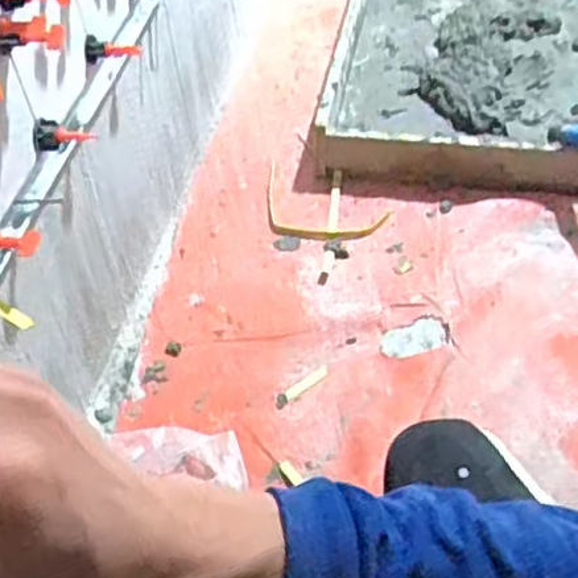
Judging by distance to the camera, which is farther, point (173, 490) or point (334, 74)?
point (334, 74)

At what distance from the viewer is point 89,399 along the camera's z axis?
1.025m

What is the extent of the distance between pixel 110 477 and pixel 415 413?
0.800 metres

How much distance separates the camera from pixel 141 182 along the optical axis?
116.1 cm

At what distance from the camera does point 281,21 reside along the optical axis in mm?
1691

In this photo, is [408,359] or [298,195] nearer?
[408,359]

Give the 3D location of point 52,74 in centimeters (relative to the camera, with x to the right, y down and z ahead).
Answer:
(-24.0, -21.8, 82.0)

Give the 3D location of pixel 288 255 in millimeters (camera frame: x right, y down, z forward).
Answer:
(-1, -51, 1225)

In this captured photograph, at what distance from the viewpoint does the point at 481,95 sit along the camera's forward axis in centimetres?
139.8

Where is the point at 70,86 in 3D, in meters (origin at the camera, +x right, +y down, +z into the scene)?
(-0.233, -0.216, 0.861)

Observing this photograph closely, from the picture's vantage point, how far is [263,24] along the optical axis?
1.690 metres

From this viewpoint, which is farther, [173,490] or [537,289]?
[537,289]

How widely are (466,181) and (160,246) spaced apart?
0.496m

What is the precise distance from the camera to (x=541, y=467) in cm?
96.3

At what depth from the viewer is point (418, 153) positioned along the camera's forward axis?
4.267ft

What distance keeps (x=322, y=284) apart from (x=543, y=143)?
1.384ft

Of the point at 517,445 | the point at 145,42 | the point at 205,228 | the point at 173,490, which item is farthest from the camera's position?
the point at 205,228

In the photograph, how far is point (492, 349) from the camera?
1.076 meters

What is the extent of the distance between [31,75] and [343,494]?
0.609 m

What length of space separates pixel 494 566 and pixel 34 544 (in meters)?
0.182

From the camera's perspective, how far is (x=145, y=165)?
3.818ft

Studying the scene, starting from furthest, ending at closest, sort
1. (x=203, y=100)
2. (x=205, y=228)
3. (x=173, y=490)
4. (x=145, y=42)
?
1. (x=203, y=100)
2. (x=205, y=228)
3. (x=145, y=42)
4. (x=173, y=490)

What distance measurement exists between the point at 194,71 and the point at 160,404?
592 mm
